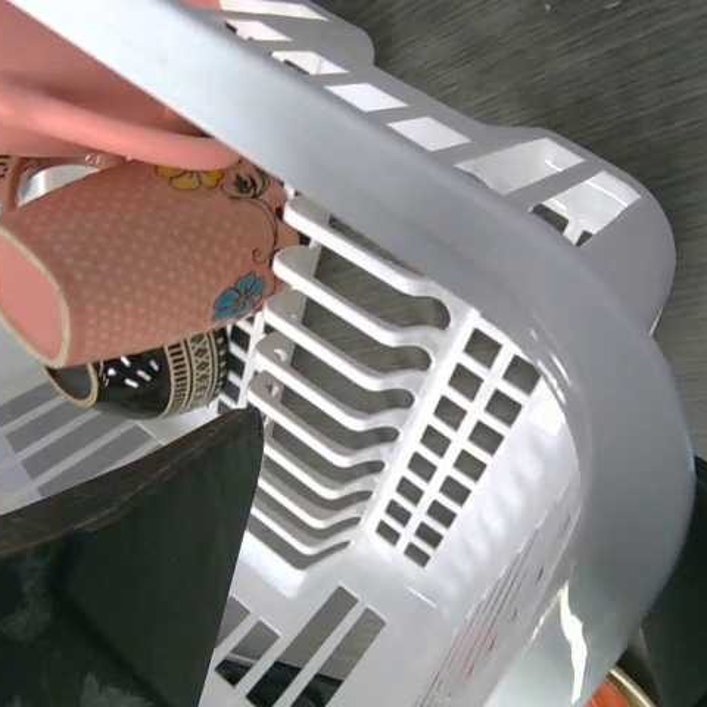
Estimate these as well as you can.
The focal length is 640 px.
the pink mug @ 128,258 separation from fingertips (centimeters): 14.1
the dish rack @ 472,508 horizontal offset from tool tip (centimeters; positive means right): 1.7
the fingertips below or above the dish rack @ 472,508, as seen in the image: above
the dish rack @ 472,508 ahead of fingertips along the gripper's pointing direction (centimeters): 5.7
